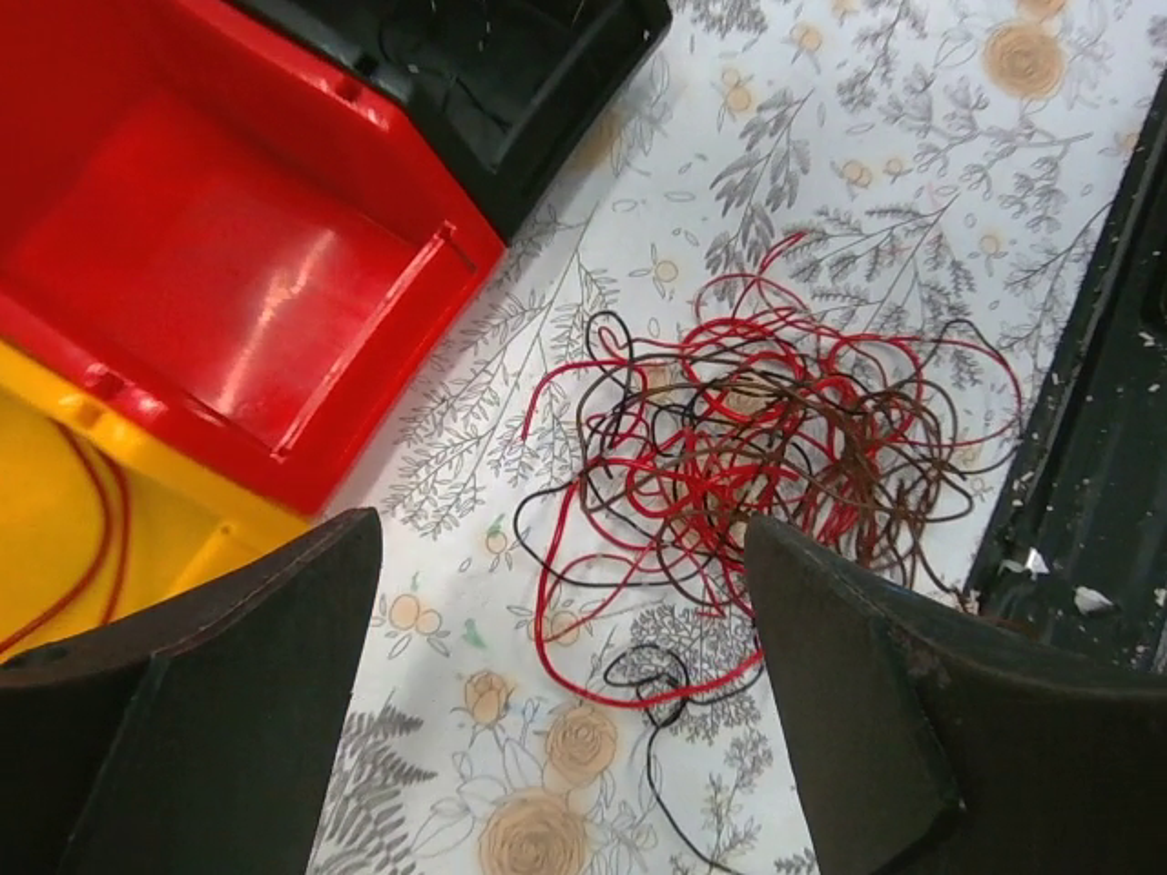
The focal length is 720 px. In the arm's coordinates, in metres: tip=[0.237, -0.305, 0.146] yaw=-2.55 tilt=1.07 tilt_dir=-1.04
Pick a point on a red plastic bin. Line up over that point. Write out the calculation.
Red plastic bin: pixel (241, 250)
Where the gripper would land: (528, 555)
Gap right in the picture ≈ -0.117 m
Gap up in the picture ≈ 0.120 m
Picture right, in the arm's axes = (cos(yaw), sin(yaw)) = (cos(-2.55), sin(-2.55)) = (-0.830, -0.558)
Picture up, in the arm's axes = (-sin(yaw), cos(yaw)) = (0.558, -0.830)
Move = gap right * picture right + gap up * picture up = -0.117 * (-0.830, -0.558) + 0.120 * (0.558, -0.830) = (0.164, -0.034) m
Goal = tip + move = (0.237, -0.305) + (0.164, -0.034) = (0.401, -0.339) m
Distance to move = sqrt(0.164^2 + (-0.034)^2) = 0.167 m
Lined up to begin with (within 0.02 m)? 0.167 >= 0.02, so no
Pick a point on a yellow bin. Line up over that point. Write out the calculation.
Yellow bin: pixel (115, 524)
Where the gripper would land: (528, 555)
Gap right in the picture ≈ -0.153 m
Gap up in the picture ≈ 0.010 m
Picture right, in the arm's axes = (cos(yaw), sin(yaw)) = (cos(-2.55), sin(-2.55)) = (-0.830, -0.558)
Picture up, in the arm's axes = (-sin(yaw), cos(yaw)) = (0.558, -0.830)
Move = gap right * picture right + gap up * picture up = -0.153 * (-0.830, -0.558) + 0.010 * (0.558, -0.830) = (0.133, 0.077) m
Goal = tip + move = (0.237, -0.305) + (0.133, 0.077) = (0.370, -0.228) m
Distance to move = sqrt(0.133^2 + 0.077^2) = 0.154 m
Lined up to begin with (within 0.02 m)? 0.154 >= 0.02, so no
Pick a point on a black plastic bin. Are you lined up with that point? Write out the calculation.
Black plastic bin: pixel (504, 82)
Where the gripper would land: (528, 555)
Gap right in the picture ≈ -0.014 m
Gap up in the picture ≈ 0.200 m
Picture right, in the arm's axes = (cos(yaw), sin(yaw)) = (cos(-2.55), sin(-2.55)) = (-0.830, -0.558)
Picture up, in the arm's axes = (-sin(yaw), cos(yaw)) = (0.558, -0.830)
Move = gap right * picture right + gap up * picture up = -0.014 * (-0.830, -0.558) + 0.200 * (0.558, -0.830) = (0.123, -0.158) m
Goal = tip + move = (0.237, -0.305) + (0.123, -0.158) = (0.360, -0.463) m
Distance to move = sqrt(0.123^2 + (-0.158)^2) = 0.200 m
Lined up (within 0.02 m)? 0.200 >= 0.02, so no
